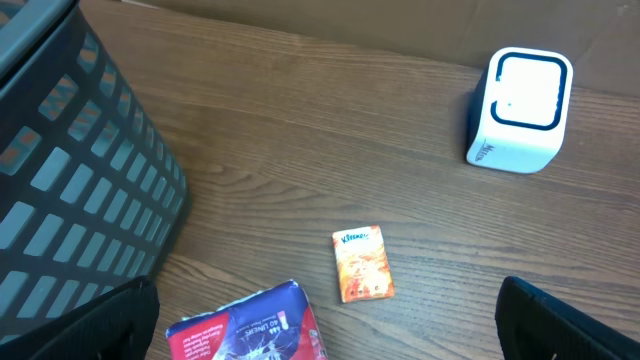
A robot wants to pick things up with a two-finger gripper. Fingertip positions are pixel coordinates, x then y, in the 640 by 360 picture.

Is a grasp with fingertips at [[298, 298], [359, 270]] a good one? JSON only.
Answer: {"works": false, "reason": "finger_hits_object"}

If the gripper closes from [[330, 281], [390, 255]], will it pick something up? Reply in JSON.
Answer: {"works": true}

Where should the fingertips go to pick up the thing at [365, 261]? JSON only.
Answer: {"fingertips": [[328, 271], [393, 261]]}

